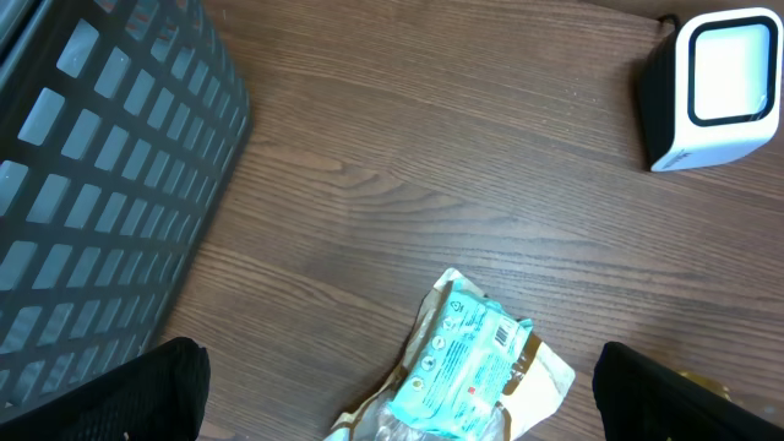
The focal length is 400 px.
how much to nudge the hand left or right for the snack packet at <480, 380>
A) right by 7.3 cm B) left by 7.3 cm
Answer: A
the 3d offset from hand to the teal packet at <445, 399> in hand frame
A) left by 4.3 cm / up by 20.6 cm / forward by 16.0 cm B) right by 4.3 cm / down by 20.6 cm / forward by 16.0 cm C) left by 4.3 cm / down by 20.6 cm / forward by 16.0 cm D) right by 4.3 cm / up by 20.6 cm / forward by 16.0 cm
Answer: B
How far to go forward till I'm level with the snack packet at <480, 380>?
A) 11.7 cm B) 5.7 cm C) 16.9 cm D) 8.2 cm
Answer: C
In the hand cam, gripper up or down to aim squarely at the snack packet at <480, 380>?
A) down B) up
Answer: A
